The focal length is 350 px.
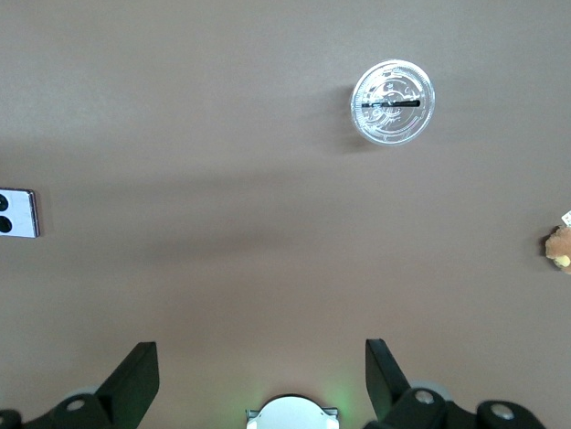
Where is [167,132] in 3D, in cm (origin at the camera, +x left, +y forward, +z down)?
(19.3, 57.9, -13.5)

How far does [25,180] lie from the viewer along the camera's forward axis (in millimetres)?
612

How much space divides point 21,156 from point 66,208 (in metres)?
0.11

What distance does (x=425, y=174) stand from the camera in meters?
0.58

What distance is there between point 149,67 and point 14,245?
1.370 feet

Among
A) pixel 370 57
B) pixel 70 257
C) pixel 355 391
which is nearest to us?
pixel 370 57

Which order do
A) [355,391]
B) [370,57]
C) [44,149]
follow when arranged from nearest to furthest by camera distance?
[370,57], [44,149], [355,391]

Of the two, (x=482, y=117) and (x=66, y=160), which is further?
(x=66, y=160)

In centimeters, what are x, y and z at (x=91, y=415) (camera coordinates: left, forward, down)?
(5.5, 9.8, 5.7)

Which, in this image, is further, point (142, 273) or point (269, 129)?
point (142, 273)

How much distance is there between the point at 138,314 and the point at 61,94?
40.7cm

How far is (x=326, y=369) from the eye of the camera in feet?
2.25

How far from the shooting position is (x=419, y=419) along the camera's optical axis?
0.307 feet

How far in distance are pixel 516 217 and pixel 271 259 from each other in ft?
1.38

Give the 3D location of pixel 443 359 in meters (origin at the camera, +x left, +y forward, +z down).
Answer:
(-0.301, 0.667, 0.276)

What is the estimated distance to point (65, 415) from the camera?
0.10 m

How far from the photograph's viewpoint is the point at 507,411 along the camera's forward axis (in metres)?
0.09

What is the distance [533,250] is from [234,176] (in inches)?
20.77

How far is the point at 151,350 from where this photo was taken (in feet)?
0.49

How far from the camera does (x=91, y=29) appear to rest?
54.3 centimetres

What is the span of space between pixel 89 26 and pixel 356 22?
1.341 ft

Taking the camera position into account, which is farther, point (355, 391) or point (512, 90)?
point (355, 391)

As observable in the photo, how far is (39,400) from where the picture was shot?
29.11 inches
